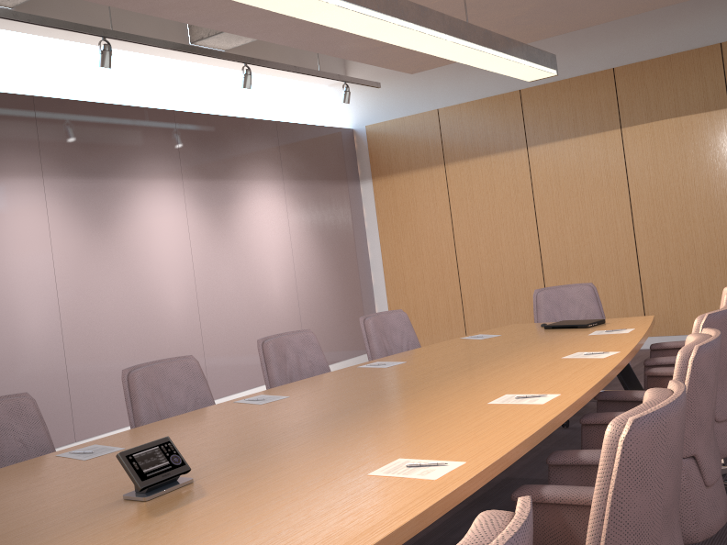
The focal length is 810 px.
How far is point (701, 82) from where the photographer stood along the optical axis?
8.17 metres

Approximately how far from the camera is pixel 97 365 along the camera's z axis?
7.08 meters

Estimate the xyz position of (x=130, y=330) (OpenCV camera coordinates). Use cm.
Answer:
(-210, 53, 740)

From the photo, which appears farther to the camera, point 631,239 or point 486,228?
point 486,228

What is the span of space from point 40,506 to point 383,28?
8.07ft

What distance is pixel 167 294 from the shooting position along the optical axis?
7792 millimetres

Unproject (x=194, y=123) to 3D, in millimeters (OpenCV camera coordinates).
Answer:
(-1724, -1520, 8273)

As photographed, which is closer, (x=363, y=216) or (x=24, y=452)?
(x=24, y=452)

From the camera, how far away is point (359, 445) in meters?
2.70

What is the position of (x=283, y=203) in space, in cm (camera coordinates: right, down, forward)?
(-92, -79, 931)

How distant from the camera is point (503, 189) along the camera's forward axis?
9.50 m

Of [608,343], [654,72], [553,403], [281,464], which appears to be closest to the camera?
[281,464]

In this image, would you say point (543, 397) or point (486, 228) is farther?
point (486, 228)

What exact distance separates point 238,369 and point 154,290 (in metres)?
1.34

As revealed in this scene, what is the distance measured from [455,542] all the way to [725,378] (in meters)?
1.41

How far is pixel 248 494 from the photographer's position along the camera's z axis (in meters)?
2.29

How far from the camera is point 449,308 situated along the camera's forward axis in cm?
1004

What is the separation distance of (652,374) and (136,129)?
212 inches

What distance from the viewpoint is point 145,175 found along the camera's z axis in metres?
7.69

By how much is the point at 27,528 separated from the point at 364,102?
28.8ft

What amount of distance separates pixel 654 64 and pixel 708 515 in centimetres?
676

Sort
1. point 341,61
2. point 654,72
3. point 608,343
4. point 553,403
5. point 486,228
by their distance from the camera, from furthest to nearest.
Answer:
point 341,61 → point 486,228 → point 654,72 → point 608,343 → point 553,403

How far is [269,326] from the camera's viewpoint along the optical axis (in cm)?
894
